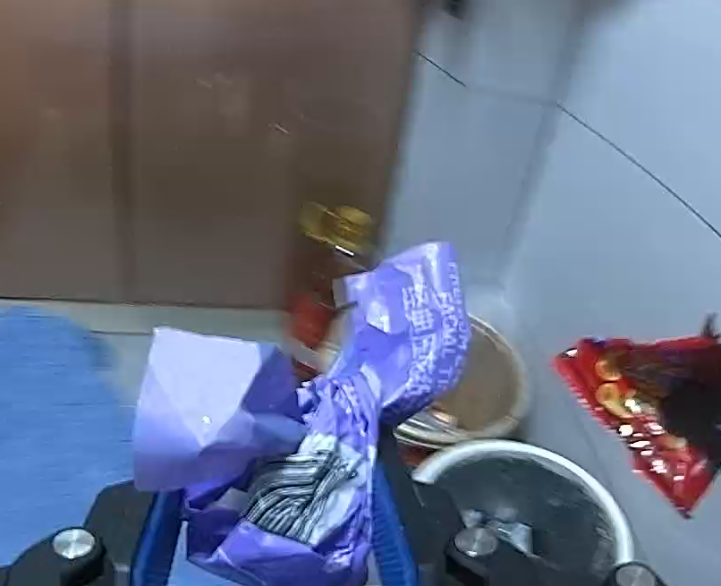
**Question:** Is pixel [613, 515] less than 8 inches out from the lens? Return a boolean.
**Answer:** False

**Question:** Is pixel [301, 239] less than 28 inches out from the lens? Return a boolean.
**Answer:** False

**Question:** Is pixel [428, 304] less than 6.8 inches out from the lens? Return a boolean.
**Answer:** True

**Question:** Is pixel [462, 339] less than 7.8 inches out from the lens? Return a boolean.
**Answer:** True

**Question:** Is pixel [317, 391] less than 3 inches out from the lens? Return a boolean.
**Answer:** False

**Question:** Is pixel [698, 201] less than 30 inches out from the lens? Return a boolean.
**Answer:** True

